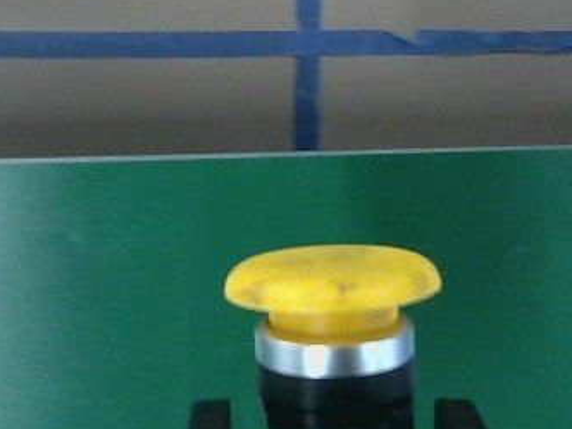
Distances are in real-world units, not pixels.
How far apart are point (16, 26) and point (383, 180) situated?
155 millimetres

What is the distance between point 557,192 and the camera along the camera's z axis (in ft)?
0.825

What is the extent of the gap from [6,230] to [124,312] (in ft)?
0.140

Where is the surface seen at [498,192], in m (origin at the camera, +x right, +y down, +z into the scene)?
(0.066, -0.007, 0.250)

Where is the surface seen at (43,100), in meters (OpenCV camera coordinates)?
(-0.093, -0.044, 0.303)

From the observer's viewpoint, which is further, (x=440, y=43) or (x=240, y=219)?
(x=440, y=43)

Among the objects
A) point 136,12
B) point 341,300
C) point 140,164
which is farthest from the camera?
point 136,12

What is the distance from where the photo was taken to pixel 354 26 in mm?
311

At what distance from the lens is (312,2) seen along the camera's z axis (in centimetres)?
30.9

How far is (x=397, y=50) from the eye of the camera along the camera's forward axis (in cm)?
31.4

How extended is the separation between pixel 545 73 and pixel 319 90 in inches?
3.60

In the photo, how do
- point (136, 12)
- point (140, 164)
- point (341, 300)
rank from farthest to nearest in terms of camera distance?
point (136, 12) > point (140, 164) > point (341, 300)

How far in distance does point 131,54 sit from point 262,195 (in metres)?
0.097

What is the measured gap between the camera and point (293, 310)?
0.151 metres

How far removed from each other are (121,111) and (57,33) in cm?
3.8

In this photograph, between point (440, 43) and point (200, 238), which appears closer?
point (200, 238)

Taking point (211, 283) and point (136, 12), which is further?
point (136, 12)

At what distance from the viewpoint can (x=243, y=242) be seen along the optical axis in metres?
0.246

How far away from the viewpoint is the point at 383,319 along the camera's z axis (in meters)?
0.153

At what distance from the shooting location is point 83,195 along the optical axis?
0.238 metres

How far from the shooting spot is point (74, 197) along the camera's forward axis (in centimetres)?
23.8

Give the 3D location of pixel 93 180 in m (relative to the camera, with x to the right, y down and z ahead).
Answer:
(-0.057, -0.010, 0.238)

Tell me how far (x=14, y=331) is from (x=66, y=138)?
3.63 inches
